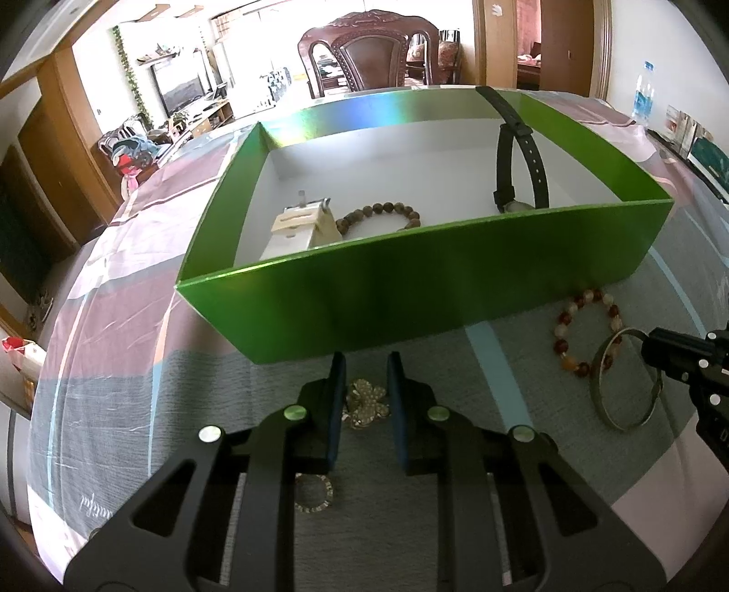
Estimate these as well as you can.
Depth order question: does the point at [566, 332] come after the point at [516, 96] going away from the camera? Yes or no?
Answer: No.
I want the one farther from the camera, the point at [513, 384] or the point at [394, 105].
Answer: The point at [394, 105].
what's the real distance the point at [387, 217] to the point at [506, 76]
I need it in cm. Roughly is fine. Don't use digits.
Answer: Two hundred twenty-nine centimetres.
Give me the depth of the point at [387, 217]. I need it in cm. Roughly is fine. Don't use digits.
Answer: Twenty-one centimetres.
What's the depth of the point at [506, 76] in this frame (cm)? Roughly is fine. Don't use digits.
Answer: One hundred forty-eight centimetres.
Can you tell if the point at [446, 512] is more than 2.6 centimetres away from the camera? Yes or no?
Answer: Yes.
